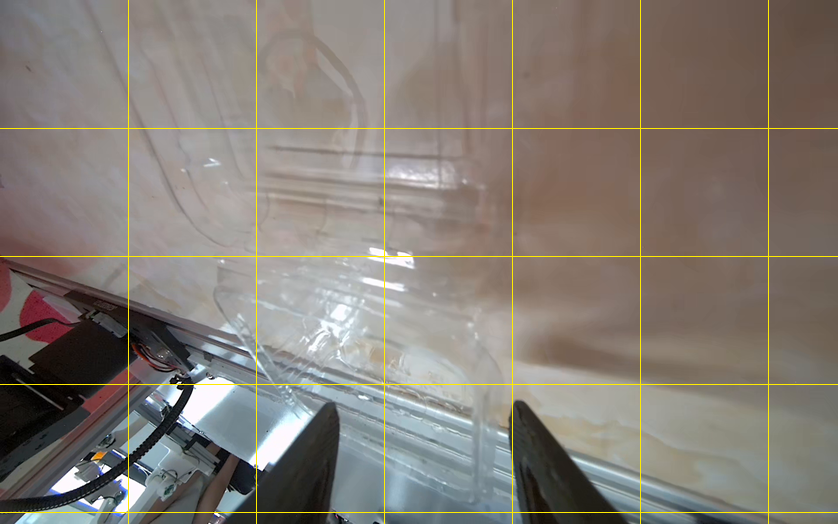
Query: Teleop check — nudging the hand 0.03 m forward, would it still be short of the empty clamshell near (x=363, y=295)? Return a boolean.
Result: true
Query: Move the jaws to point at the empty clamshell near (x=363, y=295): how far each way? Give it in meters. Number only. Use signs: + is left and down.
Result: (0.024, -0.019)
